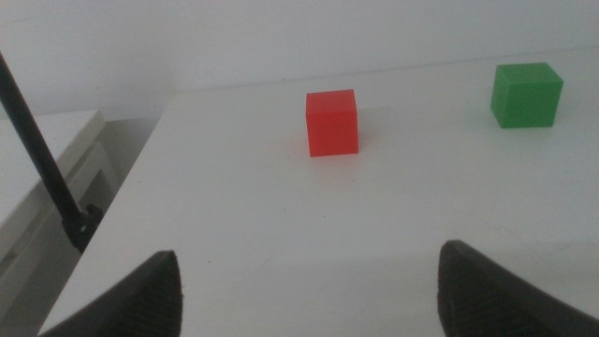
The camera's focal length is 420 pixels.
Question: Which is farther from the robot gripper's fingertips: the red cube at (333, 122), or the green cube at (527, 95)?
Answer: The green cube.

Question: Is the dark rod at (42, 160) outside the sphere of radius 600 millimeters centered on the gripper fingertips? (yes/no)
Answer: No.

